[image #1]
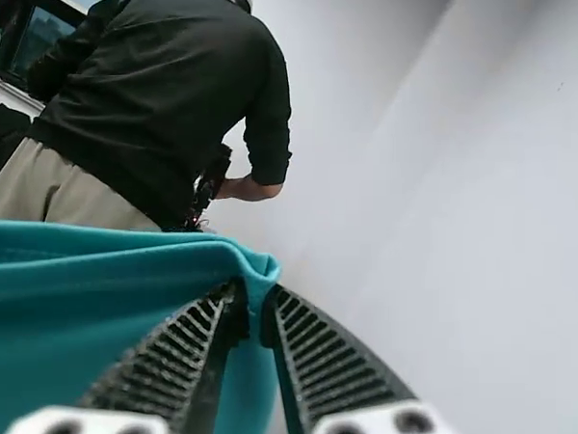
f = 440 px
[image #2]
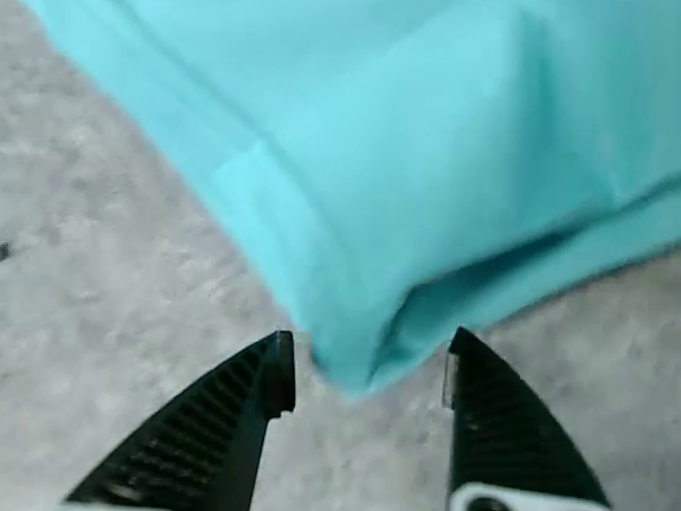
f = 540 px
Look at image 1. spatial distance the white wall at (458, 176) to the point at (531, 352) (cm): 68.6
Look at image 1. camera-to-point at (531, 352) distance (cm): 98.4
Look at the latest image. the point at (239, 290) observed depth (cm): 15.1
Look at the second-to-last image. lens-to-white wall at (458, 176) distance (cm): 151.0
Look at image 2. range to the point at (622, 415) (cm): 13.7
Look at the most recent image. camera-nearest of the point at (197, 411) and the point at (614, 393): point at (197, 411)
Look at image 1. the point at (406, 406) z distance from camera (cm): 7.8
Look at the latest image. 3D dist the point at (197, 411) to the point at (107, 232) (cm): 8.0
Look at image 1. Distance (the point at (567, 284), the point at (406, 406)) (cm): 109.2
